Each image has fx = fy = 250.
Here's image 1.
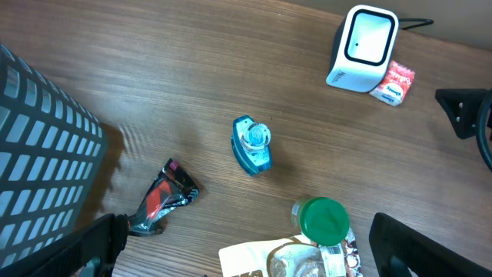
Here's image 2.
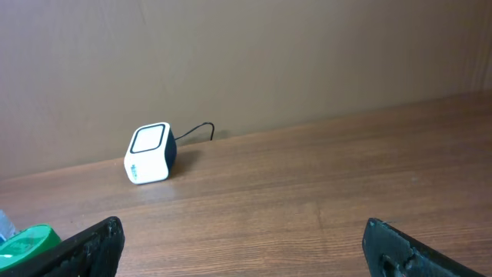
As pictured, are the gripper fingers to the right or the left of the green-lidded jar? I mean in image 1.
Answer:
left
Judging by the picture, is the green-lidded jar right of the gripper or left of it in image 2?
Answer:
left
